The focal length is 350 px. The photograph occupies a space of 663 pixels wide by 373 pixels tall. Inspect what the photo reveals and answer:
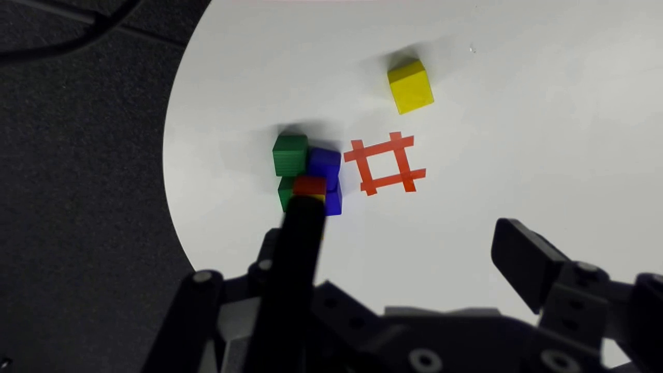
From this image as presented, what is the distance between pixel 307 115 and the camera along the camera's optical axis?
568mm

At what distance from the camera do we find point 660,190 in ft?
1.965

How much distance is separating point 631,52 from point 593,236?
341mm

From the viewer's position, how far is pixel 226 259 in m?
0.768

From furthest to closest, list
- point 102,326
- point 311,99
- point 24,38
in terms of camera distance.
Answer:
point 102,326, point 24,38, point 311,99

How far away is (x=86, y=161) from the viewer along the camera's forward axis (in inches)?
61.15

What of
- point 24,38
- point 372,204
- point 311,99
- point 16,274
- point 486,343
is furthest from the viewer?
point 16,274

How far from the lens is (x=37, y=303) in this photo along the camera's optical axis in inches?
85.58

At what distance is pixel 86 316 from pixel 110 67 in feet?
5.595

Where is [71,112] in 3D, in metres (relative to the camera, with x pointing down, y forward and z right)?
(-0.294, 1.421, -1.020)

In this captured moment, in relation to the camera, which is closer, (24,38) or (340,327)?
(340,327)

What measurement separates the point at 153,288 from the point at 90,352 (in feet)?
3.143

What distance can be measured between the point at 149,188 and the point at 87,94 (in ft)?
1.508

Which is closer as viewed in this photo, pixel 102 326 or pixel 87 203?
pixel 87 203

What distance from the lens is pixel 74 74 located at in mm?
1330

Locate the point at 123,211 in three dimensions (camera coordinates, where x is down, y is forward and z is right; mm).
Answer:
(121, 1705, -977)

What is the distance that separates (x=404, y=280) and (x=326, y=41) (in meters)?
0.511

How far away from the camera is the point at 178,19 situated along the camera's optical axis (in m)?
1.196

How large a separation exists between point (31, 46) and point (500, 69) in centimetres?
155.9

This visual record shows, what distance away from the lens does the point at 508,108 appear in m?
0.537

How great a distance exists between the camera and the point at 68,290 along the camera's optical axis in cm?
208.8

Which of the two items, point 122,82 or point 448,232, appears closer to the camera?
point 448,232

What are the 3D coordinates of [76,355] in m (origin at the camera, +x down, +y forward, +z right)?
(1.195, 2.496, -1.757)
